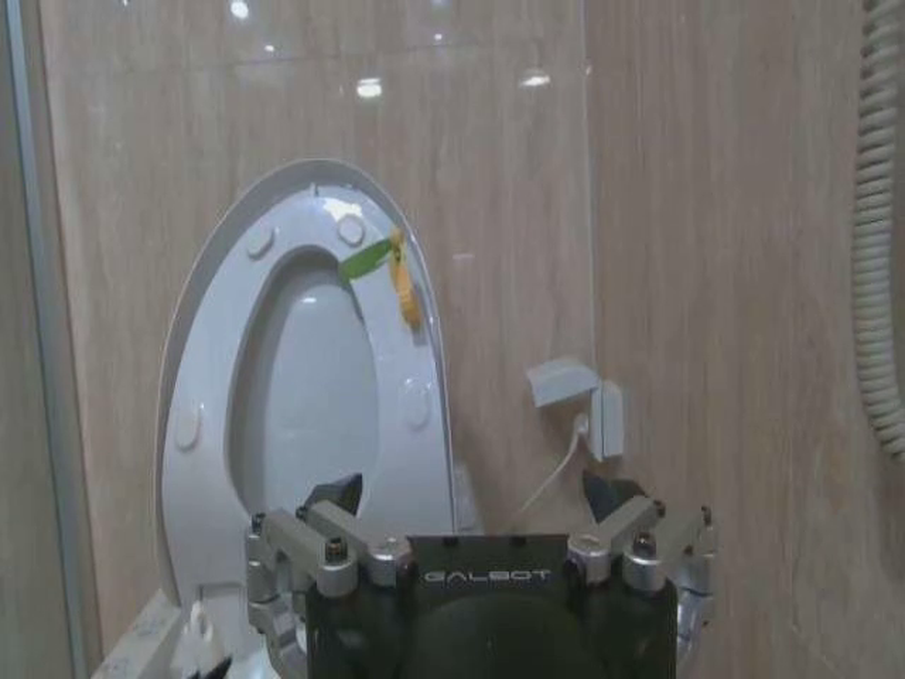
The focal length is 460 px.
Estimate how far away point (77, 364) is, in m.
0.941
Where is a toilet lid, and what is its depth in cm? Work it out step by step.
Pixel: (300, 381)
Edges: (160, 390), (442, 367)
Span in pixels = sqrt((442 - 160)**2 + (390 - 367)**2) = 283 px
Physical span ~ 36.9 cm
Distance from the camera = focal length * physical span / span in pixels = 460 * 36.9 / 283 = 60.0 cm
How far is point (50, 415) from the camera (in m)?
0.909
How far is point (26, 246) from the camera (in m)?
0.884
